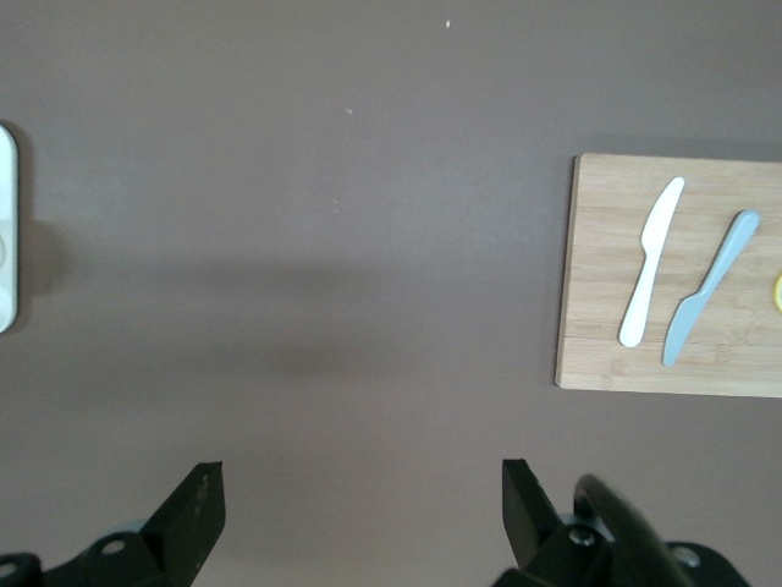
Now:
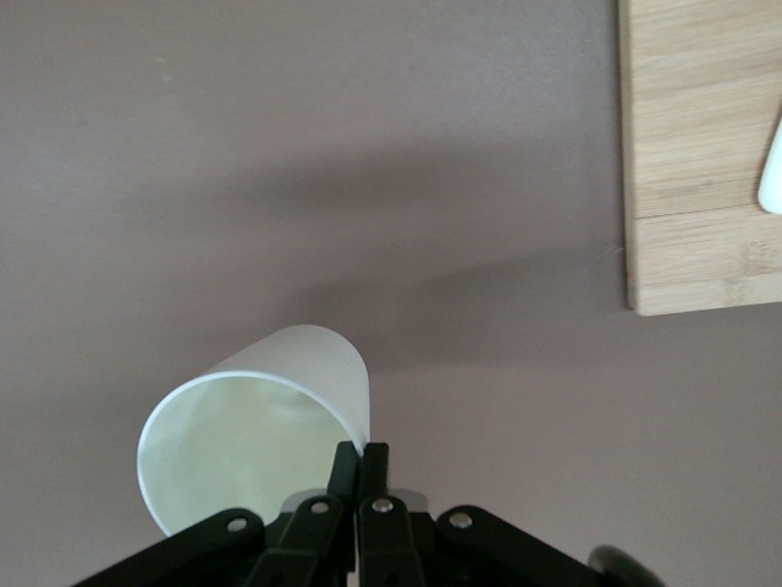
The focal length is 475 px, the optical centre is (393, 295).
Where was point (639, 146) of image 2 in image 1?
[570, 302]
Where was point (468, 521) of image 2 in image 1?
on the gripper
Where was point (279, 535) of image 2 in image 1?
on the gripper
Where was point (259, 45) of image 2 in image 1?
[395, 210]
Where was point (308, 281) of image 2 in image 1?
[384, 337]
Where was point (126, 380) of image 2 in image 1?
[241, 379]
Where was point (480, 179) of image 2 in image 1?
[491, 301]
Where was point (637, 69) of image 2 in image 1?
[573, 267]
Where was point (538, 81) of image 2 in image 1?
[528, 260]
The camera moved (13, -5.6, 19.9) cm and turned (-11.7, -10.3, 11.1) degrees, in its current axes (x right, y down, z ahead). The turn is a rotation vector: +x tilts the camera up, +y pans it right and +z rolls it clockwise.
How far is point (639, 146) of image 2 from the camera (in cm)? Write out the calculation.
Same point in image 1: (570, 302)
Lens distortion: small
Corrected for the turn = (570, 302) rotated by (11.7, 10.3, -11.1) degrees = (669, 153)
Disparity in x = 669 − 639 = 30 px
Pixels from centre = 669 − 393 = 276 px
Depth = (focal length × move right − pixels from centre × move ahead) ÷ disparity = (475 × 13 − 276 × 19.9) ÷ 30 = (6175 − 5492.4) ÷ 30 = 682.6 ÷ 30 = 22.8 cm
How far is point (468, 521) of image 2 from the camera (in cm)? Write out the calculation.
Same point in image 1: it moves with the camera, so can't triangulate
Estimated depth ≈ 10.7 cm
